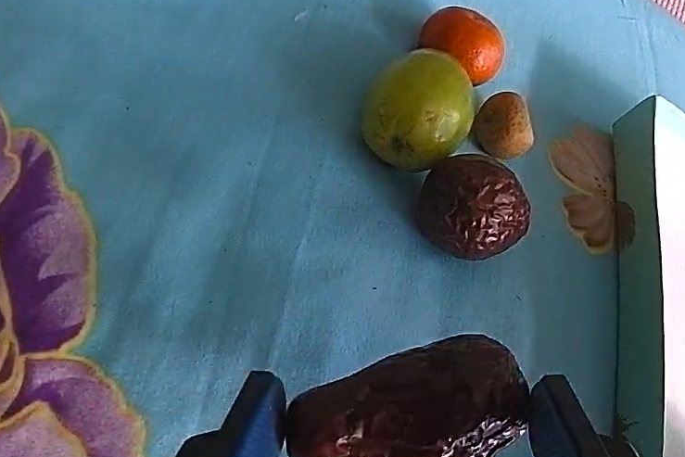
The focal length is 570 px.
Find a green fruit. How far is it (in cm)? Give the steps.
Pixel: (419, 106)
Edge pixels: (382, 72), (456, 147)
Span in the image = sqrt((456 - 382)**2 + (147 - 72)**2) = 105 px
Real span ~ 3.6 cm
Depth = focal length * real span / span in the image = 570 * 3.6 / 105 = 19.5 cm
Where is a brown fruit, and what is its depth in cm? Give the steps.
Pixel: (471, 202)
Edge pixels: (416, 206), (529, 206)
Span in the image = 529 - 416 = 113 px
Real span ~ 3.8 cm
Depth = focal length * real span / span in the image = 570 * 3.8 / 113 = 19.2 cm
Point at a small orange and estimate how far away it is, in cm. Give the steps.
Pixel: (465, 34)
Edge pixels: (429, 16), (501, 64)
Span in the image = sqrt((501 - 429)**2 + (64 - 16)**2) = 87 px
Real span ~ 3.5 cm
Depth = focal length * real span / span in the image = 570 * 3.5 / 87 = 22.9 cm
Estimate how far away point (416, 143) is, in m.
0.183
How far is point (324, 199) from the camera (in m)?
0.181
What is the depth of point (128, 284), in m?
0.139
